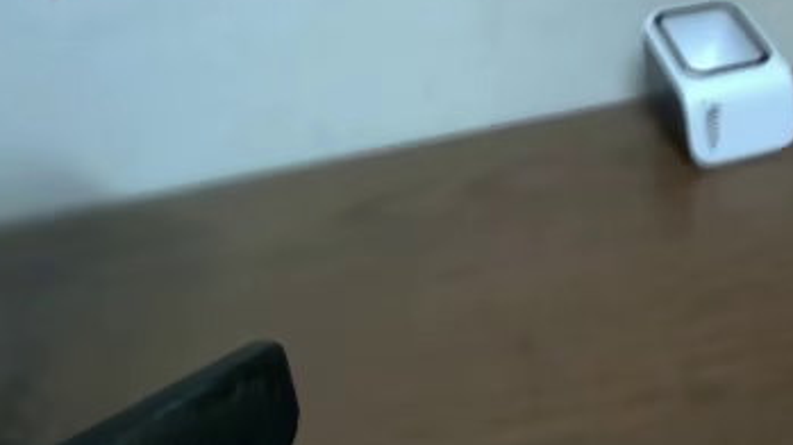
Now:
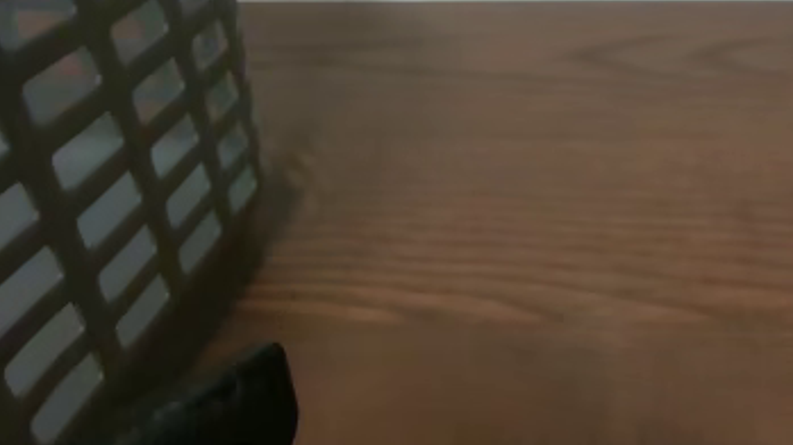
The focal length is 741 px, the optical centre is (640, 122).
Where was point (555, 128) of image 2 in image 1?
[325, 299]
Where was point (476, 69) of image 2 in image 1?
[232, 254]
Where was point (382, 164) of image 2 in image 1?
[125, 388]
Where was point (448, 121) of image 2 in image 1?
[203, 319]
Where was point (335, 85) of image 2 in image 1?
[61, 309]
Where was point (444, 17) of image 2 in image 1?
[191, 203]
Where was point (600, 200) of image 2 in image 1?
[380, 366]
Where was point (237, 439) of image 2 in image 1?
on the gripper
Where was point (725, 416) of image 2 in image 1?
out of view
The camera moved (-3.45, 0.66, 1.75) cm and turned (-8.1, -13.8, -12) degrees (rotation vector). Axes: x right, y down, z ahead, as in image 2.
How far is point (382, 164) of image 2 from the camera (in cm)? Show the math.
Match in image 1: (125, 388)
Lens distortion: too large to triangulate
Depth ≈ 41.5 cm
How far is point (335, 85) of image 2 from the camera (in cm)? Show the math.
Match in image 1: (61, 309)
Lens distortion: too large to triangulate
Depth ≈ 49.3 cm
